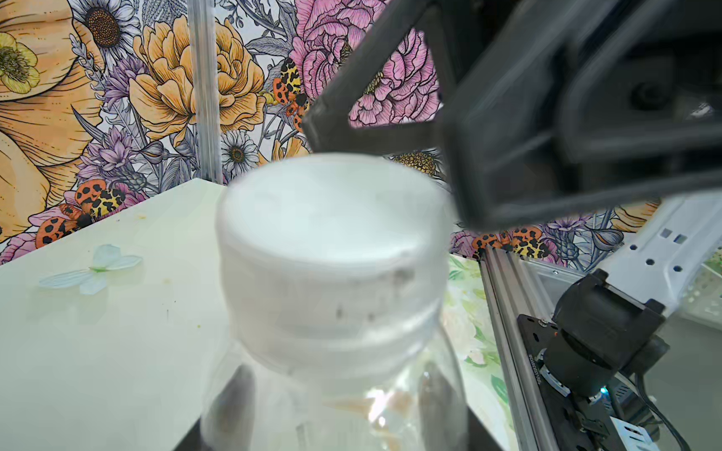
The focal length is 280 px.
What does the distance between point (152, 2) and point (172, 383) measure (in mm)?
615

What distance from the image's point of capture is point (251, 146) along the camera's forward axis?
0.709 metres

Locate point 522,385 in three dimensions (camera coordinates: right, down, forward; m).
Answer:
(0.206, 0.191, 0.385)

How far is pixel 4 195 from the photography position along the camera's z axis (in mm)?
358

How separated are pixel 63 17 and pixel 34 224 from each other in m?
0.293

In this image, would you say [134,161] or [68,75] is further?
[134,161]

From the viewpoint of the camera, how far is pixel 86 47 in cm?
40.8

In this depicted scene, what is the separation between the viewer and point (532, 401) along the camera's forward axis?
0.368 metres

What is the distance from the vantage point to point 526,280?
1.935 ft

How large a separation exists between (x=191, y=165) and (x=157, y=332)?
488 mm

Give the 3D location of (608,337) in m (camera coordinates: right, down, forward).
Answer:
(0.257, 0.109, 0.320)

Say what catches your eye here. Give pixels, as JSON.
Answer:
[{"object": "clear bottle", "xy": [338, 415]}]

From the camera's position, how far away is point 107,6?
16.63 inches

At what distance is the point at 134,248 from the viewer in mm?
452

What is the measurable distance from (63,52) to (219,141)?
349 millimetres

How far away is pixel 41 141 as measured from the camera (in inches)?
15.07

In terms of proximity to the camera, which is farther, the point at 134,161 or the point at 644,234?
the point at 134,161
